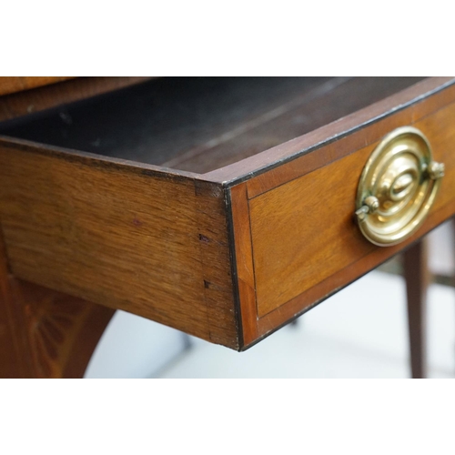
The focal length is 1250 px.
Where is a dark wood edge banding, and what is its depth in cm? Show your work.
Position in the image: (243, 263)
Opposite edges: (239, 185), (248, 343)
Apparent span = √((248 − 239)² + (343 − 185)²) = 158 px
Physical span ≈ 6.4 cm
Depth = focal length × physical span / apparent span = 1250 × 6.4 / 158 = 50.6 cm
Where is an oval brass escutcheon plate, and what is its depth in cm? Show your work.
Position in the image: (397, 187)
Opposite edges: (378, 244), (417, 129)
Apparent span = √((417 − 378)² + (244 − 129)²) = 121 px
Physical span ≈ 5.6 cm
Depth = focal length × physical span / apparent span = 1250 × 5.6 / 121 = 57.9 cm
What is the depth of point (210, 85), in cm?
74.7
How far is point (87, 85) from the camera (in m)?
0.619
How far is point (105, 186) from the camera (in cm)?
53.8
